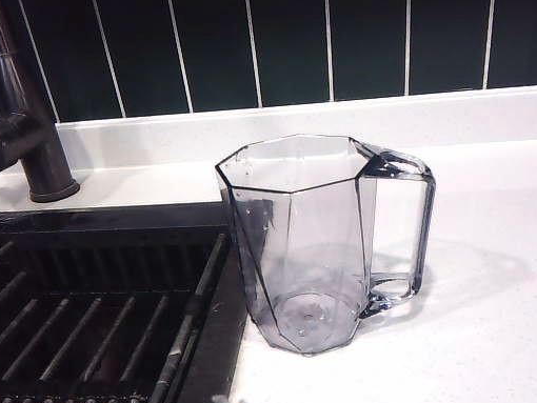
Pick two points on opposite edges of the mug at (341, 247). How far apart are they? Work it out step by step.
True size ≈ 10.6 cm
Edge pixels: (315, 135), (359, 320)
Size in pixels = √((359 - 315)² + (320 - 135)²) = 190 px
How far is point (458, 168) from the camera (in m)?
0.464
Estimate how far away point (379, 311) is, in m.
0.265
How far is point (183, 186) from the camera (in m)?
0.495
